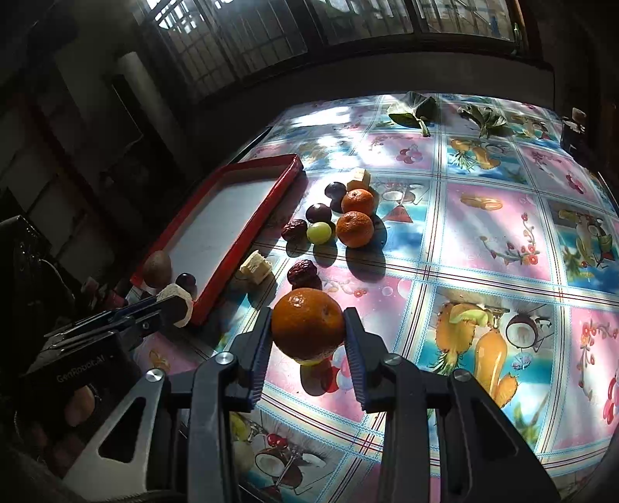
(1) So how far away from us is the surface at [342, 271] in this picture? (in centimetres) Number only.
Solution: 22.6
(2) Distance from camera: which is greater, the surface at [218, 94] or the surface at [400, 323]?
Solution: surface at [218, 94]
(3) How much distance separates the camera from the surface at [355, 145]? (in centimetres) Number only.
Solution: 38.0
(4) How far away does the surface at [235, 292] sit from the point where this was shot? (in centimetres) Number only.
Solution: 25.5
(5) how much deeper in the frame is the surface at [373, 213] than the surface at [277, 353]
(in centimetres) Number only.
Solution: 6.8
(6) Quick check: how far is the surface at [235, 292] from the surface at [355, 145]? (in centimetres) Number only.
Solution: 31.0
